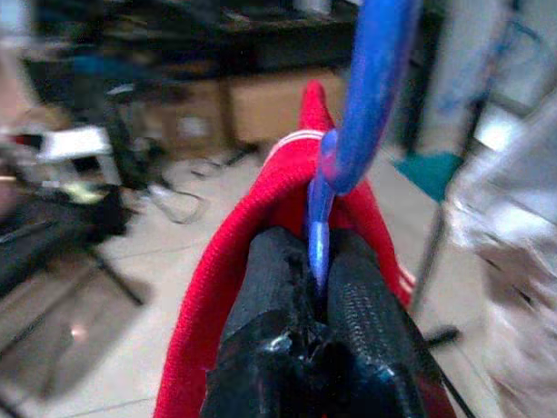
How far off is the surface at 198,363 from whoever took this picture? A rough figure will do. ~100 mm
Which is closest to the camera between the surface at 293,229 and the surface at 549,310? the surface at 293,229
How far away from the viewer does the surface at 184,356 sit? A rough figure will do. ~98 mm
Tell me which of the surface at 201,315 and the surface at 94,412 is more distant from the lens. the surface at 94,412
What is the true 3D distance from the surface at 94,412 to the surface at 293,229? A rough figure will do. ~1059 mm
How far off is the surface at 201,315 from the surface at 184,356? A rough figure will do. ~13 mm
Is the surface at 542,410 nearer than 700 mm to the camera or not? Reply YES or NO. YES
